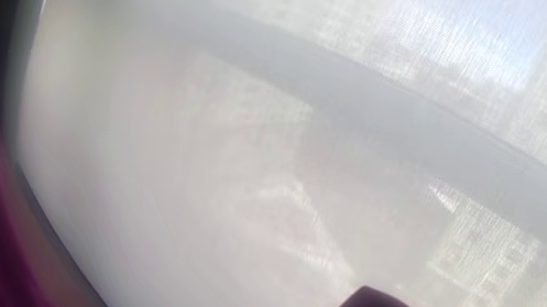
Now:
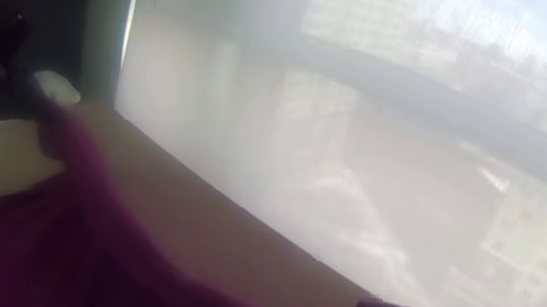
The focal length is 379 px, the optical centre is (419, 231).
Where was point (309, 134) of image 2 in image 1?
[180, 131]
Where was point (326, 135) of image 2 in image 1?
[198, 133]
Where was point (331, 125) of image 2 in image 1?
[205, 119]
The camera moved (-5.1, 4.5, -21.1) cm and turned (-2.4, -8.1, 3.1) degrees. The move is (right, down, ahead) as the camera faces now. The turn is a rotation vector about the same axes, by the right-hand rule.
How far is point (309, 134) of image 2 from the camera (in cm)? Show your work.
Match in image 1: (180, 131)
Lens distortion: too large to triangulate
Estimated depth ≈ 63.3 cm
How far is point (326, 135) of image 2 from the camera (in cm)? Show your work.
Match in image 1: (198, 133)
Lens distortion: too large to triangulate
Estimated depth ≈ 62.1 cm
